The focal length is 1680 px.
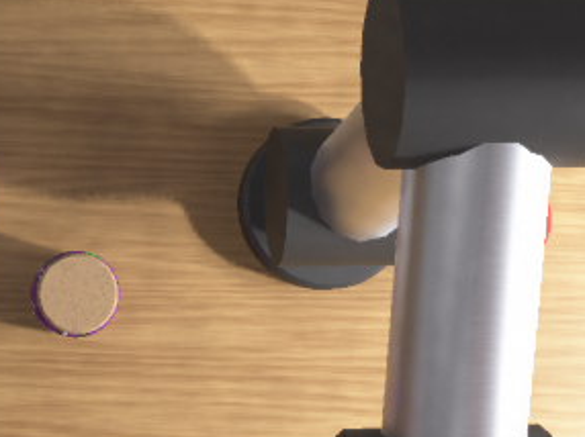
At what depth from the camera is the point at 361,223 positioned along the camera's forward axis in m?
1.156

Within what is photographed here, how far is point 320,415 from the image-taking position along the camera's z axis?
53.30 inches

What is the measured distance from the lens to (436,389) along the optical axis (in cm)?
90.8

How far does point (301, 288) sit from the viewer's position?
53.44 inches

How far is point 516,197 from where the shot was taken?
89.1cm

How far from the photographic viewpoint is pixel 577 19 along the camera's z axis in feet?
2.876
